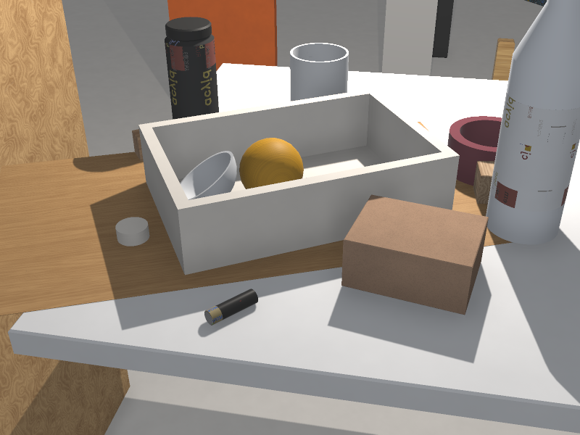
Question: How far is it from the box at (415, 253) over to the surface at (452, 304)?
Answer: roughly 58 mm

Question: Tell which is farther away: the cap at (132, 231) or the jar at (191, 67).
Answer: the jar

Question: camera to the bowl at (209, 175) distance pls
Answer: roughly 814 mm

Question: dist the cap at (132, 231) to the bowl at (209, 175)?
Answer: roughly 128 mm

